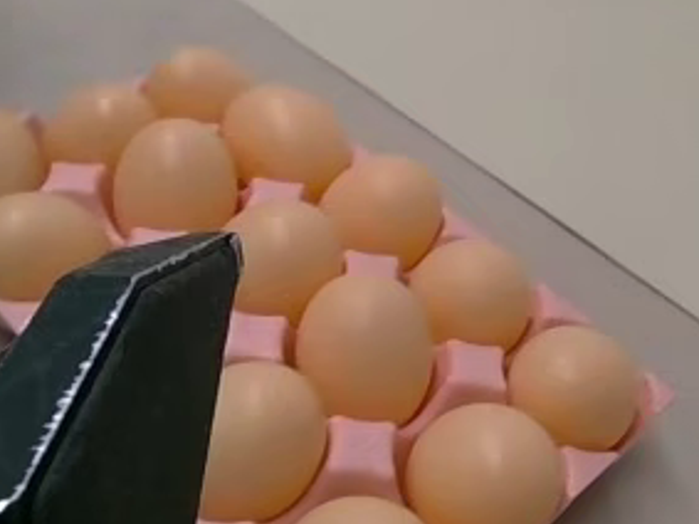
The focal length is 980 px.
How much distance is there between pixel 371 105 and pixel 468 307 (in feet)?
0.59

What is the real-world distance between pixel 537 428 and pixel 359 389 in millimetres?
49

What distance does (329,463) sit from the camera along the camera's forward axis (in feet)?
0.83

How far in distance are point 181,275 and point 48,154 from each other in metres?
0.28

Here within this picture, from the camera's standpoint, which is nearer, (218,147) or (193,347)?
(193,347)

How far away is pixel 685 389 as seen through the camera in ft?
1.08

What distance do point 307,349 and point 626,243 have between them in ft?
0.56

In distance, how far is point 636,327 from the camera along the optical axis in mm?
352

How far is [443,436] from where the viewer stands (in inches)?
10.18

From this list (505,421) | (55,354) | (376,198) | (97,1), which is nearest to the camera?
(55,354)

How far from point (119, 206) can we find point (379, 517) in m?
0.14

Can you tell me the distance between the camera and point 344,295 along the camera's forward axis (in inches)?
11.07

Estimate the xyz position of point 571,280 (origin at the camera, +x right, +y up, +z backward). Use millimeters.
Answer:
(85, -7, -369)

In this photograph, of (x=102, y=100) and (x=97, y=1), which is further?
(x=97, y=1)

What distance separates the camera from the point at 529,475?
0.25 meters

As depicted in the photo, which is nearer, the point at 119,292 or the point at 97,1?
the point at 119,292

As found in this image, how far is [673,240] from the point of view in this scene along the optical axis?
391mm

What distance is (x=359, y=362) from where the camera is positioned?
0.27m

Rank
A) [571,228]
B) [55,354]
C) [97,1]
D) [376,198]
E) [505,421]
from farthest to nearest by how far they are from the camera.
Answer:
1. [97,1]
2. [571,228]
3. [376,198]
4. [505,421]
5. [55,354]

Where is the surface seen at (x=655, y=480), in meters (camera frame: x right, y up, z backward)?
(0.096, -0.069, -0.301)

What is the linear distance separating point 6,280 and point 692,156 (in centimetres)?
30.3

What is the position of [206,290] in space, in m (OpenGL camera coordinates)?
(-0.013, -0.003, -0.093)

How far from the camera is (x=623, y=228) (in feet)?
1.30
